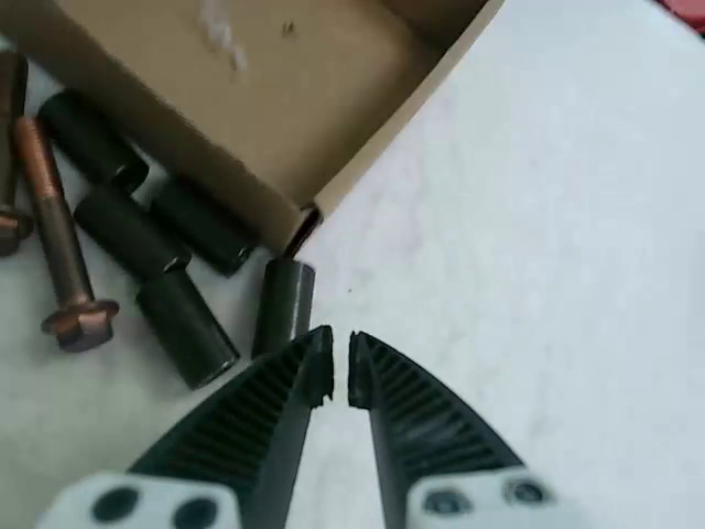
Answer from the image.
depth to the spot at pixel 227,95 - 202 mm
depth to the bolt at 61,243 - 149 mm
depth to the spot at pixel 571,365 - 219 mm
depth to the spot at pixel 614,483 - 204 mm
